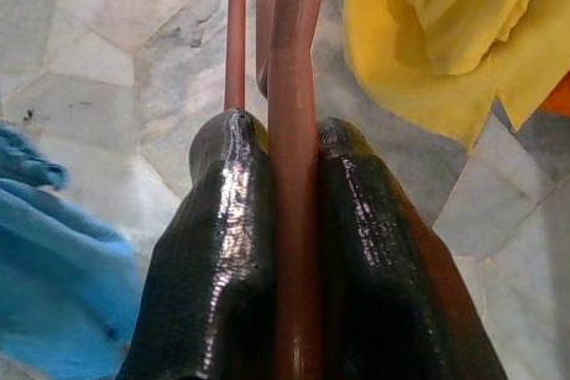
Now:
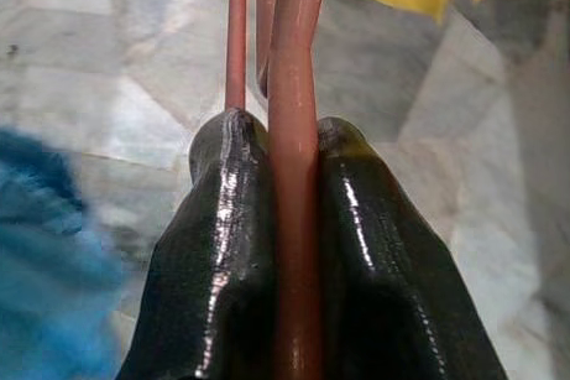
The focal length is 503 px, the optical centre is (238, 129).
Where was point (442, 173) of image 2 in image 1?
hidden
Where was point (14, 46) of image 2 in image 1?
[30, 111]
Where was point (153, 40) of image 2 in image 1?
[172, 118]
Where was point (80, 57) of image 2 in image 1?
[95, 130]
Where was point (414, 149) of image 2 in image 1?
hidden
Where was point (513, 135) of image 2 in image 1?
[545, 260]
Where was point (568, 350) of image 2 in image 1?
out of view
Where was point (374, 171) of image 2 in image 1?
on the gripper
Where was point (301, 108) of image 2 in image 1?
moved
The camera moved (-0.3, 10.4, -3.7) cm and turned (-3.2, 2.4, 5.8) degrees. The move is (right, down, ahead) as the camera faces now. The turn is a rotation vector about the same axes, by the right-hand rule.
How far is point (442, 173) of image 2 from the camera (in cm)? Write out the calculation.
In image 1: hidden, so can't triangulate
Depth by eye ≈ 82.7 cm
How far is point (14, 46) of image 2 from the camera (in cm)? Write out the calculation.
In image 1: (30, 111)
Lens distortion: small
Without the rotation = (30, 111) rotated by (3.2, -2.4, -5.8) degrees = (2, 105)
Shift in y = 105 − 46 = 59 px
Pixels from centre = 105 − 129 = -24 px
Depth = (focal length × move down − pixels from centre × move ahead) / shift = (503 × 10.4 − (-24) × (-3.7)) / 59 = (5231.2 − 88.8) / 59 = 5142.4 / 59 = 87.2 cm
